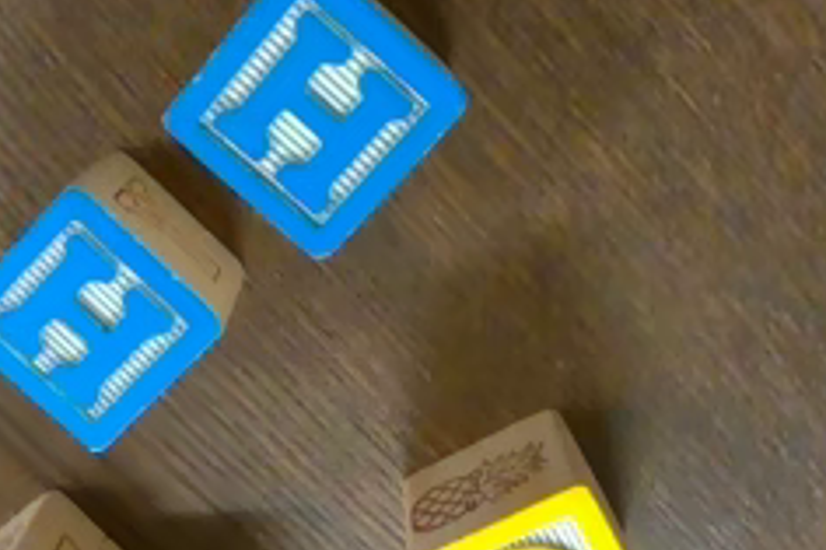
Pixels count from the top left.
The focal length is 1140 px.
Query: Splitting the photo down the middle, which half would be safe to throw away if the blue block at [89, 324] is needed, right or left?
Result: Right.
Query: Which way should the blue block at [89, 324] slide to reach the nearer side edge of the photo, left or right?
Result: Left.
